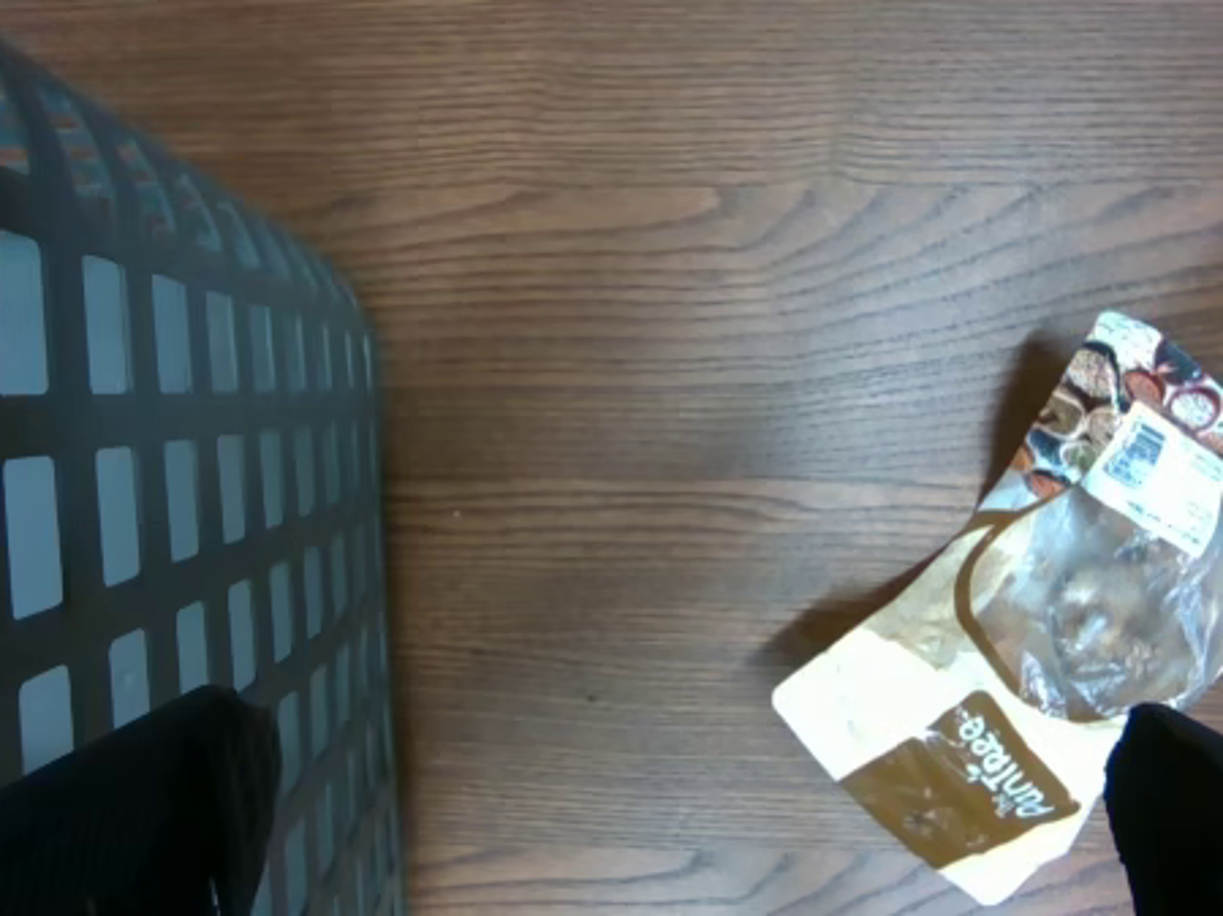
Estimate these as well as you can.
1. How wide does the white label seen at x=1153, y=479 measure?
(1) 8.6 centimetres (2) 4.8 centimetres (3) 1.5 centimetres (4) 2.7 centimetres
2
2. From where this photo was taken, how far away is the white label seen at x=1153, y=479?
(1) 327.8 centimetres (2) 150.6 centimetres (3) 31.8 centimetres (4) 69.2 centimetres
3
